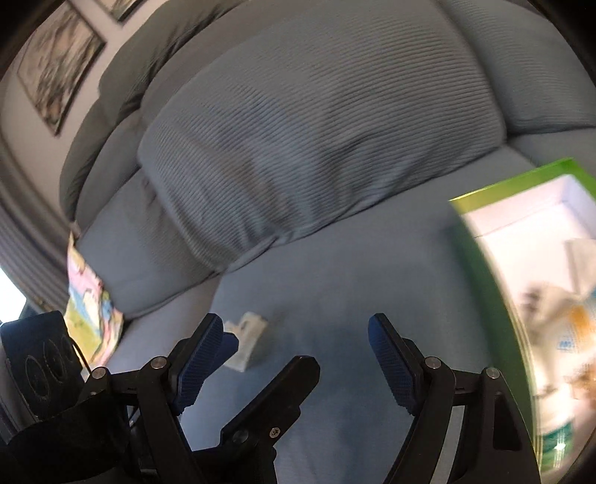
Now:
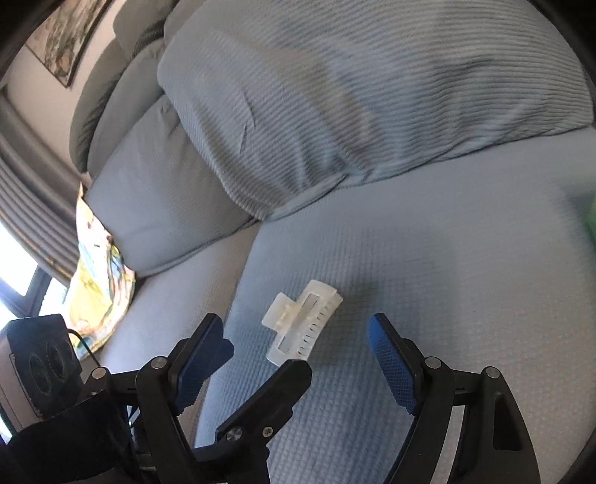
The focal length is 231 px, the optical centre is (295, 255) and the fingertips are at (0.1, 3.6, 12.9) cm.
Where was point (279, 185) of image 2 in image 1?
[230, 247]
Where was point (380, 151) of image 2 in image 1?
[296, 219]
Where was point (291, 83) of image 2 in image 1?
[230, 177]
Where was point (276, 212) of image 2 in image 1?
[231, 266]
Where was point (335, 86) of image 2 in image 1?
[259, 177]
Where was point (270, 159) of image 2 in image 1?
[222, 230]
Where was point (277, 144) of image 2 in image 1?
[225, 219]
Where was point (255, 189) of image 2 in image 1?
[214, 250]
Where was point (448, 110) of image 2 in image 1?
[339, 182]
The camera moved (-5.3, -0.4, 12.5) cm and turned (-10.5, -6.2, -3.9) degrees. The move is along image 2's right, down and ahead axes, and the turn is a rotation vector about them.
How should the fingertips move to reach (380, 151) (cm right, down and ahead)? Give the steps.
Match in image 1: (296, 219)
Lens distortion: too large to triangulate
Depth ≈ 24.4 cm
Right of the camera ≈ 10.2 cm
Down from the camera ≈ -12.5 cm
From the fingertips = (right, down, depth) - fingertips = (10.2, -12.5, 24.4) - (0.1, 3.6, 12.9) = (10.1, -16.1, 11.5) cm
Would closing now pinch that exact spot? no
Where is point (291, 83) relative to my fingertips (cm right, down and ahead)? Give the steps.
Match in image 1: (230, 177)
Lens distortion: too large to triangulate
Depth ≈ 20.4 cm
Right of the camera ≈ -0.5 cm
Down from the camera ≈ -19.1 cm
From the fingertips = (right, down, depth) - fingertips = (-0.5, -19.1, 20.4) - (0.1, 3.6, 12.9) = (-0.6, -22.7, 7.5) cm
Would closing now pinch that exact spot? no
